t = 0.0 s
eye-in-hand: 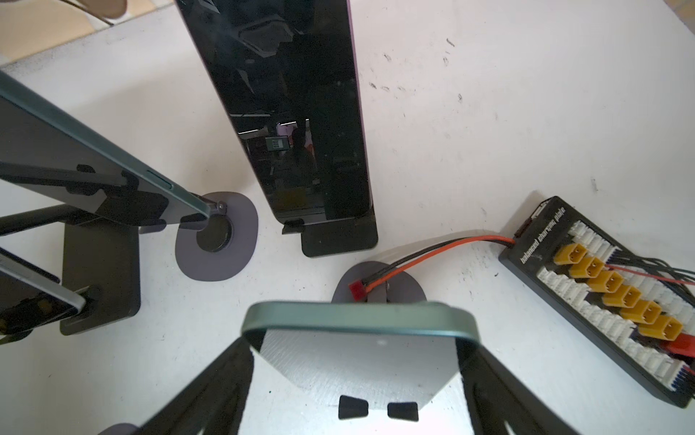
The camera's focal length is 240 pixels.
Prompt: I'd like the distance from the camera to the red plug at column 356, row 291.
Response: It's about 19.3 cm away.

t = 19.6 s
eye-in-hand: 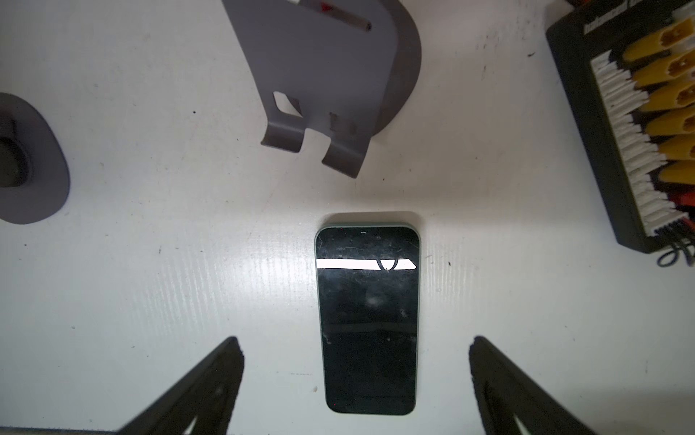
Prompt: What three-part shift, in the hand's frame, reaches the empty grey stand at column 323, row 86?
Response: Roughly 1.2 cm to the left, 8.5 cm up and 4.8 cm forward.

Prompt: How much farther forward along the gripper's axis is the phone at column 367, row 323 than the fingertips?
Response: 6.1 cm from the fingertips.

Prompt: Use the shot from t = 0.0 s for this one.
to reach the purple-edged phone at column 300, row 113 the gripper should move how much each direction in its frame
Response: To get to the purple-edged phone at column 300, row 113: 2.8 cm to the left, 7.2 cm up and 7.5 cm forward.

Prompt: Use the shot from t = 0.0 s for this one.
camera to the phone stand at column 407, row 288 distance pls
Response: 20.9 cm.

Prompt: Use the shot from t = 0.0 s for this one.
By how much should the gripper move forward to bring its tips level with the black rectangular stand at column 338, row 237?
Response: That'd be 12.6 cm.

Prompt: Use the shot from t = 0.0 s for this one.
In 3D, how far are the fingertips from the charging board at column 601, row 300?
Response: The charging board at column 601, row 300 is 21.1 cm away.

